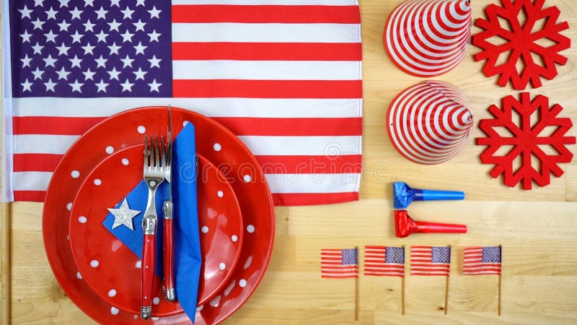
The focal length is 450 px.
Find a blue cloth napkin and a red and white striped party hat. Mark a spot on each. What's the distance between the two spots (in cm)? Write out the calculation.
Blue cloth napkin: at (180, 222), depth ≈ 52.0 cm
Red and white striped party hat: at (429, 122), depth ≈ 50.4 cm
Gap across the image ≈ 30.4 cm
Depth gap = 52.0 - 50.4 = 1.6 cm
Total distance = √(gap across the image² + depth gap²) = √(30.4² + 1.6²) = 30.4 cm
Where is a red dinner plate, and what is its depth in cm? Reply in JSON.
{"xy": [121, 260], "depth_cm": 52.7}
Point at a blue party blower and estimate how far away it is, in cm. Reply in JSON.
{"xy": [420, 195], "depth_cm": 56.3}
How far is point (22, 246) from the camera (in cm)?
57.2
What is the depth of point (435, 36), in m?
0.507
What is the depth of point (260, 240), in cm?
53.7
